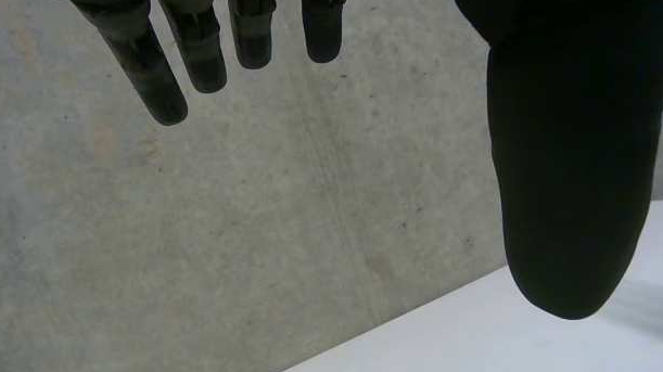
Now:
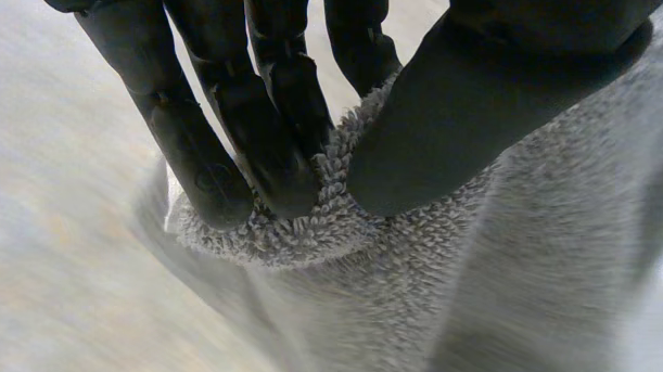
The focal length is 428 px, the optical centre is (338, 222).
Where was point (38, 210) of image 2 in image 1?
[91, 120]
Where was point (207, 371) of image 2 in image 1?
[199, 294]
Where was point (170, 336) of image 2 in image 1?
[176, 257]
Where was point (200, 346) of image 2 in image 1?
[198, 272]
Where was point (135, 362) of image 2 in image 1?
[142, 270]
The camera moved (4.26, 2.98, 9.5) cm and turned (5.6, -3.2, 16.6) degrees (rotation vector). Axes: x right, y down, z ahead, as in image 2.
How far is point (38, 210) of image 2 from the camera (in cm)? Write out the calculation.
In image 1: (91, 120)
Lens distortion: small
With the camera's turn undone = (91, 120) rotated by (-5.6, 3.2, -16.6) degrees = (112, 233)
Shift in x = 112 - 38 = 74 px
Pixels from centre = 112 - 338 = -226 px
Depth = (focal length * move right - pixels from centre * move ahead) / shift = (428 * 4.26 - (-226) * 9.5) / 74 = (1823.28 - (-2147)) / 74 = 3970.28 / 74 = 53.7 cm
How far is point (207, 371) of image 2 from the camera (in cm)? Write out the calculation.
In image 1: (199, 294)
Lens distortion: small
With the camera's turn undone = (199, 294) rotated by (-5.6, 3.2, -16.6) degrees = (254, 370)
Shift in x = 254 - 207 = 47 px
Pixels from centre = 254 - 338 = -84 px
Depth = (focal length * move right - pixels from centre * move ahead) / shift = (428 * 4.26 - (-84) * 9.5) / 47 = (1823.28 - (-798)) / 47 = 2621.28 / 47 = 55.8 cm
